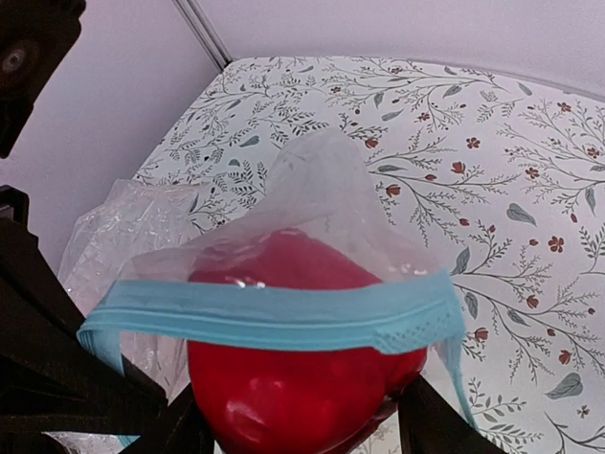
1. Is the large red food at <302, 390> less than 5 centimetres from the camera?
no
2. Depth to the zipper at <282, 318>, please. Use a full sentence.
Relative to the camera, the zipper at <282, 318> sits at a depth of 7 centimetres.
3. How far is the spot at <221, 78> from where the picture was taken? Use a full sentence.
The spot at <221, 78> has a depth from the camera of 59 centimetres.
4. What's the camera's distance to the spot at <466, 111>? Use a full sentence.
By my estimate, the spot at <466, 111> is 34 centimetres from the camera.
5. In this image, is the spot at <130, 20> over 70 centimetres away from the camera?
no
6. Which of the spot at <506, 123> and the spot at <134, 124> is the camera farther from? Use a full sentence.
Between the spot at <506, 123> and the spot at <134, 124>, the more distant from the lens is the spot at <134, 124>.
